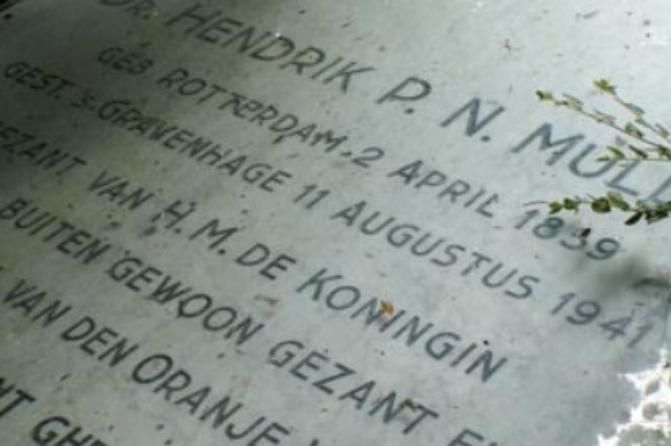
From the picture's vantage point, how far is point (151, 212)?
2.27 m

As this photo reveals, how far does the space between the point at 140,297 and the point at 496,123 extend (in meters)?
0.65

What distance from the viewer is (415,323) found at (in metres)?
1.98

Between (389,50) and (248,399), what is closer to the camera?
(248,399)

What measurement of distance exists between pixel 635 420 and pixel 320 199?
64 centimetres

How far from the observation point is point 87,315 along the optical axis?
211 cm

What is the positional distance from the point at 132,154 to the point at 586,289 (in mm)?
824

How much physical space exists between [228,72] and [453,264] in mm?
690

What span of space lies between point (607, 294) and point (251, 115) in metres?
0.74

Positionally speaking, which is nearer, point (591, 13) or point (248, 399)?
point (248, 399)

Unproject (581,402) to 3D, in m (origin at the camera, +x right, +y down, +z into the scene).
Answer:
(0.31, 0.23, 1.85)

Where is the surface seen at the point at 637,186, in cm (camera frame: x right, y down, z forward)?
(45, -6, 217)

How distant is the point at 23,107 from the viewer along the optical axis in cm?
256

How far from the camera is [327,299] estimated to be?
6.73 feet

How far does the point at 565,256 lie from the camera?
206cm

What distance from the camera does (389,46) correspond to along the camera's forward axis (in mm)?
2547

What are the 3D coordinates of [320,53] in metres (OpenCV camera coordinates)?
(-0.03, -0.31, 2.57)

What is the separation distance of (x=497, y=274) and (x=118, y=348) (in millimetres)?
552

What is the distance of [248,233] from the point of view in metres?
2.19

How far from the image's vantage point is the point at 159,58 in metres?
2.63
